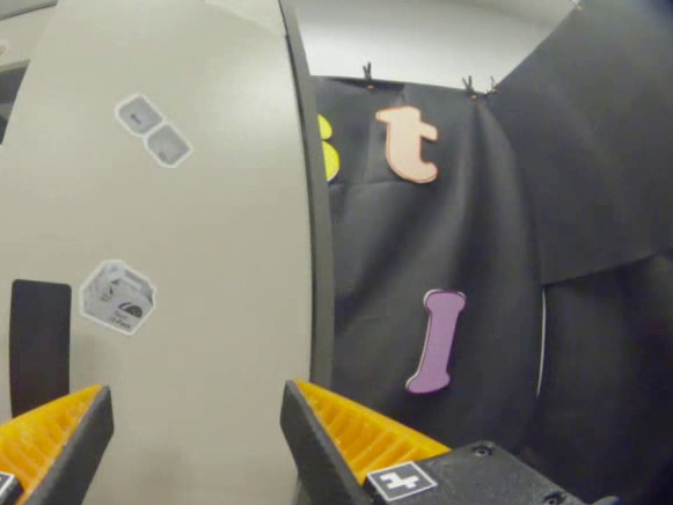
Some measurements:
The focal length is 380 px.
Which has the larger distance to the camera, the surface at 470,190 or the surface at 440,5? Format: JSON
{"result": "surface at 440,5"}
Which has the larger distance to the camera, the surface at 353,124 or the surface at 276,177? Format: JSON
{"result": "surface at 353,124"}
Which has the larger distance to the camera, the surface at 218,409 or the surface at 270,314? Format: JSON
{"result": "surface at 270,314"}
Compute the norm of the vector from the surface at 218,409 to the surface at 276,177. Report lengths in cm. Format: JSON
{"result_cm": 21.9}
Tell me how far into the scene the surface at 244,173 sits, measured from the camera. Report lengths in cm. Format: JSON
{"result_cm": 29.1}
